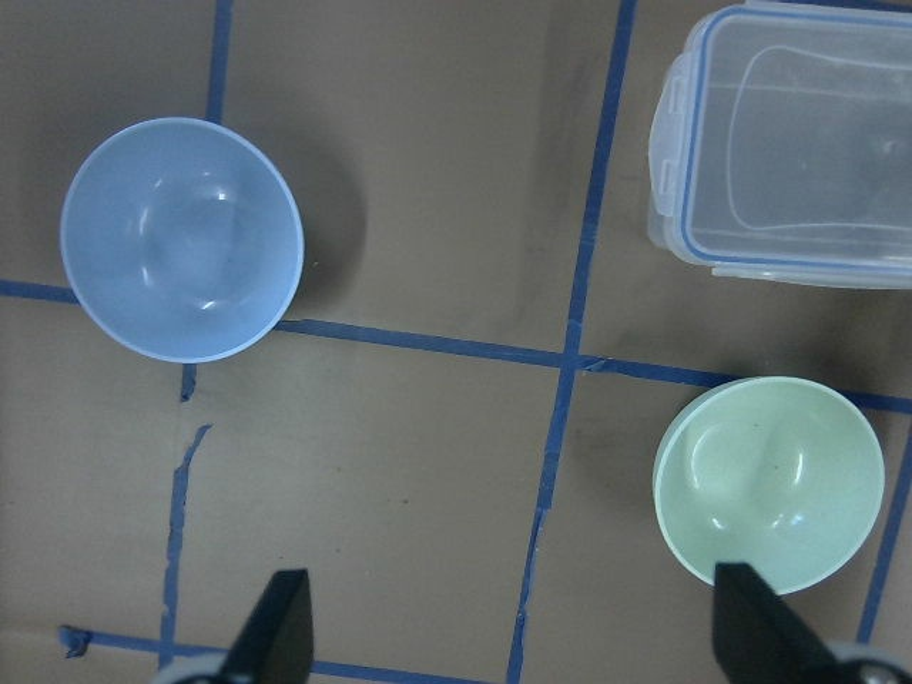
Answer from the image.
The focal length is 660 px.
Q1. Say the green bowl at (767, 476) is blown rightward. Does it drift toward the edge or the middle of the image?
A: the middle
B: the edge
A1. B

Q2. Would the green bowl at (767, 476) be on the left or right hand side of a person looking over the camera's shoulder?
A: left
B: right
A2. B

